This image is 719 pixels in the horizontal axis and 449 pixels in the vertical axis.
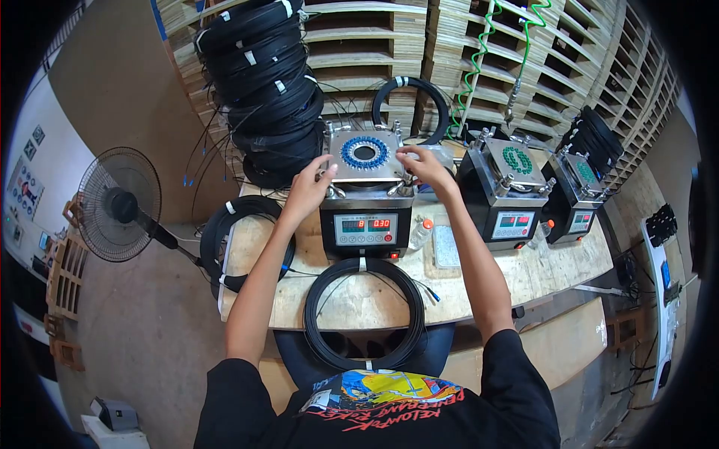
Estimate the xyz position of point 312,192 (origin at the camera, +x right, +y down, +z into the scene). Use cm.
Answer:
(-7.9, -5.1, 41.4)

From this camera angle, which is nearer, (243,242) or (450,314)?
(450,314)

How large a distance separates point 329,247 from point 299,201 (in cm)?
22.2

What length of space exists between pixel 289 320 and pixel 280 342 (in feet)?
0.36

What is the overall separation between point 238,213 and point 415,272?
1.970 ft

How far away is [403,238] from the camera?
576mm

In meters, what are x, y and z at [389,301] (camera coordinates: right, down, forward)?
(0.094, 0.226, 0.609)

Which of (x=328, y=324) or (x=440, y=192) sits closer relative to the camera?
(x=440, y=192)

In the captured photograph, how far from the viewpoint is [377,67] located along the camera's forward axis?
83.3 cm

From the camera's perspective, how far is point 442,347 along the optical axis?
594 mm

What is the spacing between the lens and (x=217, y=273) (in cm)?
60.7

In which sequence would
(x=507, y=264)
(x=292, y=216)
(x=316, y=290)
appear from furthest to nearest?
(x=507, y=264) → (x=316, y=290) → (x=292, y=216)

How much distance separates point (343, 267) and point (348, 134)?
0.35 meters

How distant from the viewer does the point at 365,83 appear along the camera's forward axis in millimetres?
838

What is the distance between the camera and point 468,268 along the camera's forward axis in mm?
367

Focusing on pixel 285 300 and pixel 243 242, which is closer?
pixel 285 300

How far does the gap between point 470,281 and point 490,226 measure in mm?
273

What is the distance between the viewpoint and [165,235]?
0.89 m

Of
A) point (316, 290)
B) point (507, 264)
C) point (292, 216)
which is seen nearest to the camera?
point (292, 216)

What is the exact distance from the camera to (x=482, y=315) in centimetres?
33.5

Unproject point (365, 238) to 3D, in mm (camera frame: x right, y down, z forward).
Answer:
(25, 43, 573)

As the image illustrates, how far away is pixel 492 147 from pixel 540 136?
0.97 metres

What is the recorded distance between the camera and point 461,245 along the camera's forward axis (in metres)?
0.38
